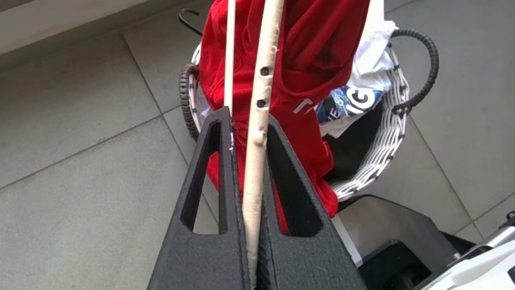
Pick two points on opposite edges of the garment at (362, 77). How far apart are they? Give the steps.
True size ≈ 21.8 cm
Edges: (333, 137), (391, 20)
Size in the image = √((391 - 333)² + (137 - 20)²) = 131 px
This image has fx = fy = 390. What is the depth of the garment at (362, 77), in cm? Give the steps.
Distance from the camera = focal length × true size / size in the image = 390 × 21.8 / 131 = 64.9 cm
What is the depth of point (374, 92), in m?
0.649
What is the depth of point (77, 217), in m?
0.846
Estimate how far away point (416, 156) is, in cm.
103.1
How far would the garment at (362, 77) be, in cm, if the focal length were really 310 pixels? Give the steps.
Distance from the camera = focal length × true size / size in the image = 310 × 21.8 / 131 = 51.6 cm
